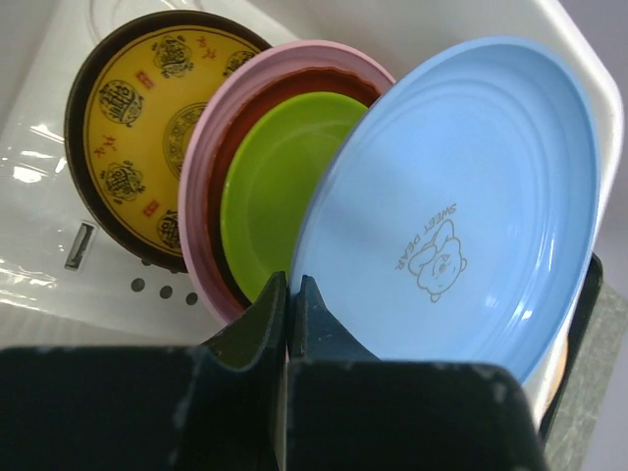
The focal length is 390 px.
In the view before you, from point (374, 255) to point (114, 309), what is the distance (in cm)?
17.2

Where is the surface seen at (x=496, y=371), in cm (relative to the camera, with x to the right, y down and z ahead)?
(1.6, 1.2, 3.3)

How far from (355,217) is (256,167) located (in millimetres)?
88

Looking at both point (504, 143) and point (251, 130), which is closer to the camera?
point (504, 143)

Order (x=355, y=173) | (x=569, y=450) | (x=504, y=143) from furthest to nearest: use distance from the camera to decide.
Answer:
(x=569, y=450) > (x=504, y=143) > (x=355, y=173)

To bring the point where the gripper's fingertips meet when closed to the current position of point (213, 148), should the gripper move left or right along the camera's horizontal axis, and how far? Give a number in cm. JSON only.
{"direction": "left", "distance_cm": 4.6}

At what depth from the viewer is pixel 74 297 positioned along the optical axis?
22.9 cm

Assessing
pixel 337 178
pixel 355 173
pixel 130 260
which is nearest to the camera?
pixel 337 178

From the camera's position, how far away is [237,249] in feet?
0.722

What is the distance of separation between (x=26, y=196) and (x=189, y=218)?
4.04 inches

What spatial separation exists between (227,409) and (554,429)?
2.483 ft

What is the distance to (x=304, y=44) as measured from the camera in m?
0.216

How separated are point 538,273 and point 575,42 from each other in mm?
132

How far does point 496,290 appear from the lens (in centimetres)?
22.4

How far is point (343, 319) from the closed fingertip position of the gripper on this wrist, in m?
0.033

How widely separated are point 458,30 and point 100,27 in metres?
0.211

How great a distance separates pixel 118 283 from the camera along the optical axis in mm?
241

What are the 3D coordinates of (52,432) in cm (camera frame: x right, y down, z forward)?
(-2.0, 1.5, 3.0)

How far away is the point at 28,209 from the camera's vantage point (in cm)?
21.7

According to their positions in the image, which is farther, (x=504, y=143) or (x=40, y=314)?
(x=40, y=314)

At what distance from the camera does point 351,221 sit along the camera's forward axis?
6.12 inches

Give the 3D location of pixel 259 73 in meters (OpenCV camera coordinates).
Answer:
(-0.029, -0.090, 0.208)

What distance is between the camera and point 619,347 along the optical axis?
71.5 centimetres

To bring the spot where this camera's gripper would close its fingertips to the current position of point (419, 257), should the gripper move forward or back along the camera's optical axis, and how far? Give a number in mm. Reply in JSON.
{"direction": "forward", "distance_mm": 36}

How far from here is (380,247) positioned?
0.170 metres

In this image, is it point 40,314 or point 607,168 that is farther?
point 607,168

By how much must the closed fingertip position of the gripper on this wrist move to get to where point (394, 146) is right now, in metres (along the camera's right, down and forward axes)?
(0.039, -0.055, 0.006)
